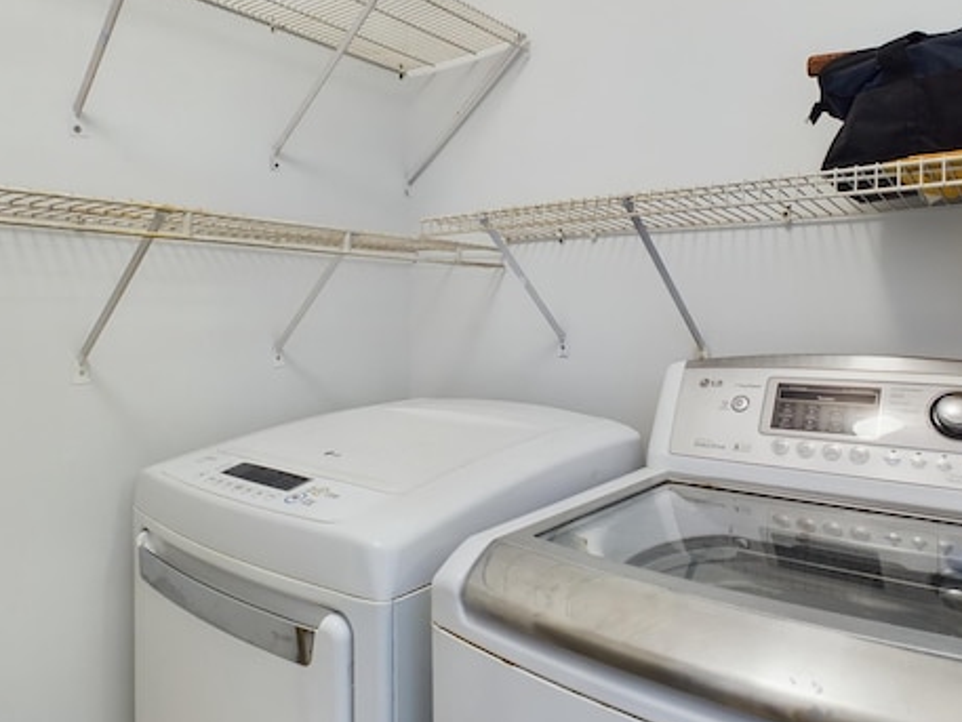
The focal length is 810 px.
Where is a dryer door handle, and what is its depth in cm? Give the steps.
Position in the image: (224, 605)
Edges: (137, 556), (312, 653)
Apparent size = sqrt((312 - 137)**2 + (653 - 556)**2) = 200 px
Real size ~ 26.7 cm
Depth = focal length * real size / apparent size = 810 * 26.7 / 200 = 108.1 cm
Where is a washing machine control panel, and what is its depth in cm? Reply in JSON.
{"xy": [902, 424], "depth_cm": 106.9}
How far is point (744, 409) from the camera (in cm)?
119.6
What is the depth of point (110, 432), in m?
1.379
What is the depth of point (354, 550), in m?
0.942
